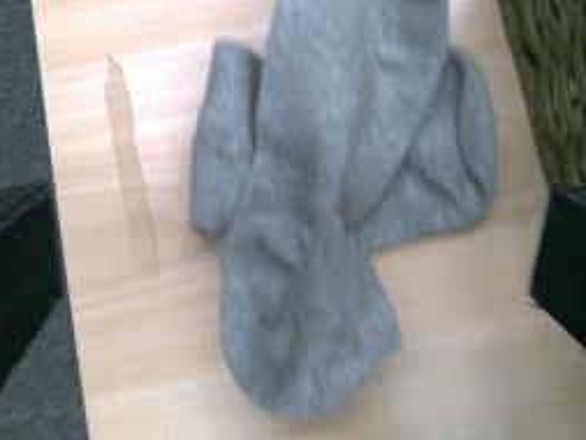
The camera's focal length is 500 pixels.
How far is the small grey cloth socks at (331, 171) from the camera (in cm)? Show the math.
True size ≈ 10.9 cm
Endpoints: (193, 171), (494, 171)
Apparent size = 494 - 193 = 301 px
Depth = focal length × true size / apparent size = 500 × 10.9 / 301 = 18.1 cm
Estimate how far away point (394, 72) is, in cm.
18.6
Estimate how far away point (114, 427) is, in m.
0.184
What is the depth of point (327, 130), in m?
0.183
